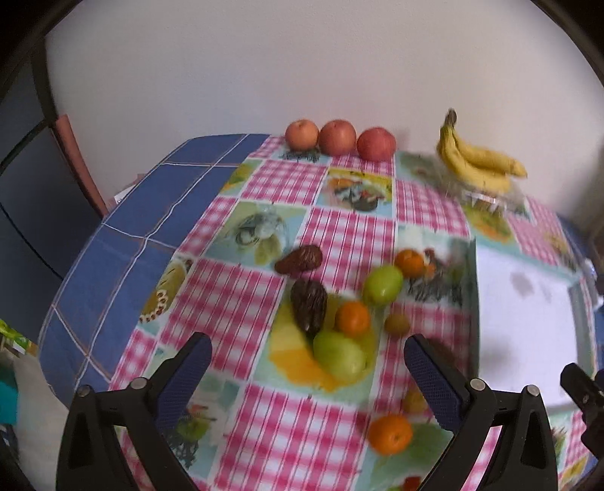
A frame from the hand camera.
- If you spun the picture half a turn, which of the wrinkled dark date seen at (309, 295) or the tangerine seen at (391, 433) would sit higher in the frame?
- the tangerine
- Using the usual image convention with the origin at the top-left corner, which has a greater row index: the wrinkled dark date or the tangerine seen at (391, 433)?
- the tangerine
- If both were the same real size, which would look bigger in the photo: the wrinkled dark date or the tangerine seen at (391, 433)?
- the tangerine
